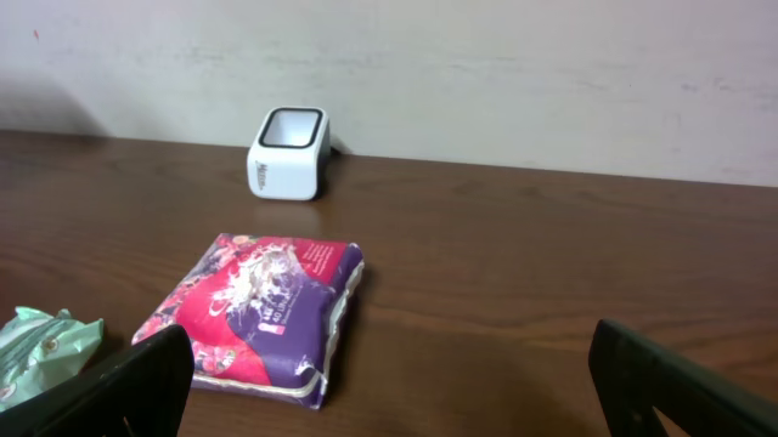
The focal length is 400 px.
| the mint-green packet at (50,344) lateral position vs fingertips | Left: 22.2 centimetres |
| gripper advance to level with the mint-green packet at (50,344) | 12.6 centimetres |
